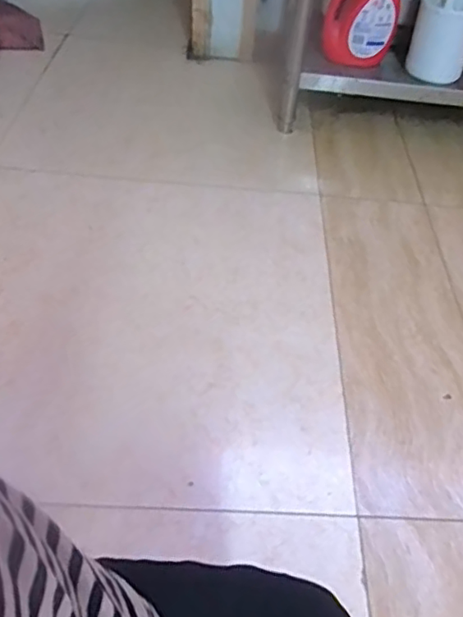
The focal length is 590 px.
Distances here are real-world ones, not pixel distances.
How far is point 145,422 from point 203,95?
1202mm

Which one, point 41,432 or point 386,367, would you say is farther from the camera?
point 386,367

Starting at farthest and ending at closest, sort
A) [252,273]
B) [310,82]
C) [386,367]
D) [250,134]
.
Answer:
[250,134]
[310,82]
[252,273]
[386,367]

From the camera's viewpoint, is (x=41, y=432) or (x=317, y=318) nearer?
(x=41, y=432)

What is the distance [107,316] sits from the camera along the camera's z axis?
1124 millimetres

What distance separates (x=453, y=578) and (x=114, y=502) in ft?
1.581

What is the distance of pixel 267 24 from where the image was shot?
1.903 metres

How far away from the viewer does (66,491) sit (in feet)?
2.883

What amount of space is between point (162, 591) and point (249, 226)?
0.995 m

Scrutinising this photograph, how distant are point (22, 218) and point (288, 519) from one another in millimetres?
847

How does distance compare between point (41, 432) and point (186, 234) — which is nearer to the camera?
point (41, 432)

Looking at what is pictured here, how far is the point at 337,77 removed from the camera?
1.507 meters

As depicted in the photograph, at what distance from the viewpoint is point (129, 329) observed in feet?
3.628

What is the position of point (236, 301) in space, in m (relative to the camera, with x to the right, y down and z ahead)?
(0.011, -0.015, 1.170)

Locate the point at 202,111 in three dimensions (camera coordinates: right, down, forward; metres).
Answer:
(-0.087, -0.588, 1.741)

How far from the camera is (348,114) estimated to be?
5.760ft

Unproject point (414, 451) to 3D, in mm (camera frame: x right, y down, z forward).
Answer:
(298, 231, 967)

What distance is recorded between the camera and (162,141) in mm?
1588

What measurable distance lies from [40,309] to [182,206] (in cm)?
42.3

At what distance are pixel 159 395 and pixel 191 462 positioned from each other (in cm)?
13.1

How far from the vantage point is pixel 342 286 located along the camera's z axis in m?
1.216

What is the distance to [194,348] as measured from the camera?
1085mm

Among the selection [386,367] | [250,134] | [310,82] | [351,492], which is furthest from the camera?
[250,134]
